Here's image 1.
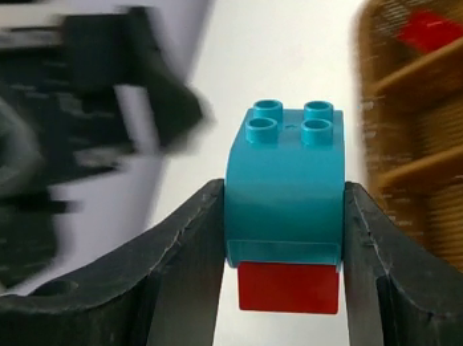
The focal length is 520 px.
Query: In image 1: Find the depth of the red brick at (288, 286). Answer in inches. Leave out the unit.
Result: 6.2
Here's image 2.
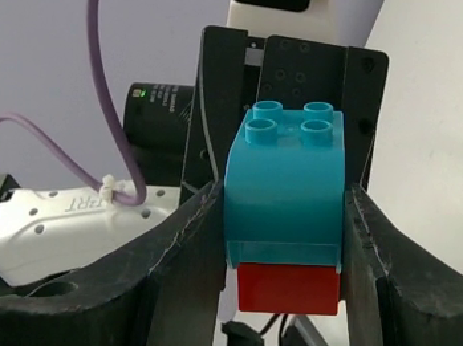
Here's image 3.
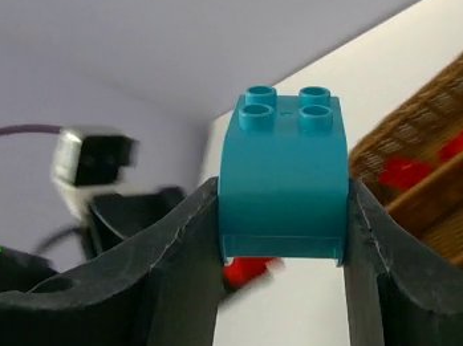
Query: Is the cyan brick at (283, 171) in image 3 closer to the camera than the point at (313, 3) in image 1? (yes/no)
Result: yes
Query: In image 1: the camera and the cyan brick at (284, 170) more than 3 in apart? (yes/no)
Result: yes
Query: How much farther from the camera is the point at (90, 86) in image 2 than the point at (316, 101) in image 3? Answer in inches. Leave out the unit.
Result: 25.8
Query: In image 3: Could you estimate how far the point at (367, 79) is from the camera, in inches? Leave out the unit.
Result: 27.1
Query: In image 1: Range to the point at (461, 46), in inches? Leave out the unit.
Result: 14.6
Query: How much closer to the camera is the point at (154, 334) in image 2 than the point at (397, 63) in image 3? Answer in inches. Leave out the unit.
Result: 22.3
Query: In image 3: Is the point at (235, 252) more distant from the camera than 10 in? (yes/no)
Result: no
